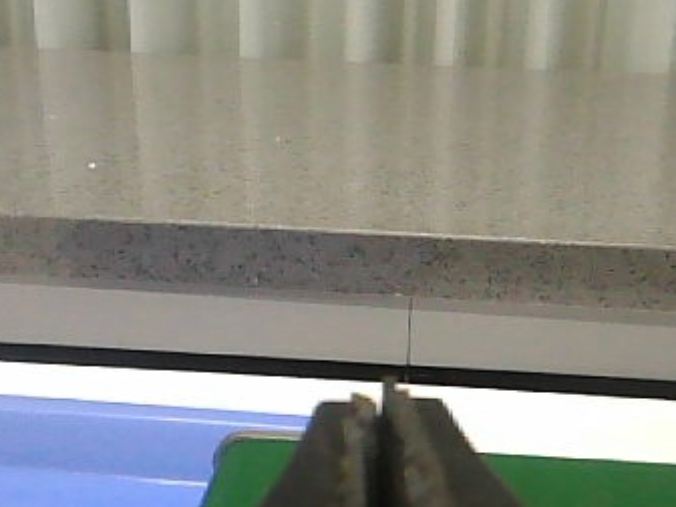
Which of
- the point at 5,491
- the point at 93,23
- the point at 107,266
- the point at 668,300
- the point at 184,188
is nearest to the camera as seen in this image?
the point at 5,491

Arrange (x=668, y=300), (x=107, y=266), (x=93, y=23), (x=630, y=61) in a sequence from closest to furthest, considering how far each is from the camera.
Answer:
(x=668, y=300), (x=107, y=266), (x=630, y=61), (x=93, y=23)

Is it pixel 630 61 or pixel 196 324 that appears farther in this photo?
pixel 630 61

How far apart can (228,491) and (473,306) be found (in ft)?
0.831

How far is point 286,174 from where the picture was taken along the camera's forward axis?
682mm

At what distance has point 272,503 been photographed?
9.0 cm

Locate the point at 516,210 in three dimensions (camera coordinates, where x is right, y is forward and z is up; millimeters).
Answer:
(111, 610, 27)

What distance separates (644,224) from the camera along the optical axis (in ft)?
1.923

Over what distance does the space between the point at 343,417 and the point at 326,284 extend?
18.77 inches

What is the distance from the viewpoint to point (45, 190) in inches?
25.16

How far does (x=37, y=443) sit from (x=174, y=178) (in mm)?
226

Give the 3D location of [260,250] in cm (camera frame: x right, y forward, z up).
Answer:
(-4.5, 58.1, 0.2)

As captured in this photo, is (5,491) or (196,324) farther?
(196,324)

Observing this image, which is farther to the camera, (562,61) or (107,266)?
(562,61)

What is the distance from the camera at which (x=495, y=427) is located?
0.548 metres

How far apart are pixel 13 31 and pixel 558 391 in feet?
2.872

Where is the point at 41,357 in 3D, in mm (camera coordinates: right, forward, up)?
(-185, 628, -65)

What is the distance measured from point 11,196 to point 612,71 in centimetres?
70.3

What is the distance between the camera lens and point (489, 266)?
0.567 m

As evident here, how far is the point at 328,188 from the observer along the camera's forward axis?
65.2 cm

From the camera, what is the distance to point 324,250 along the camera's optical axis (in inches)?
22.67

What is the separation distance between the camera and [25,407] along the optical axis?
501 millimetres

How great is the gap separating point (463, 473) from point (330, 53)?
1060 mm
